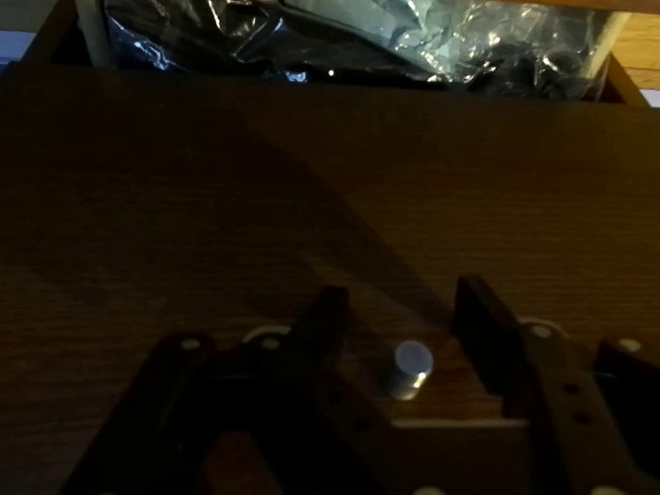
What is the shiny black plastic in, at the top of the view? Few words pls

in the open drawer

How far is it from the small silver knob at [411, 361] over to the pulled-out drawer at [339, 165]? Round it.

10cm

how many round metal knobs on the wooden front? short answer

just one

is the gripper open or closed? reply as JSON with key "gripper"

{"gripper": "open"}

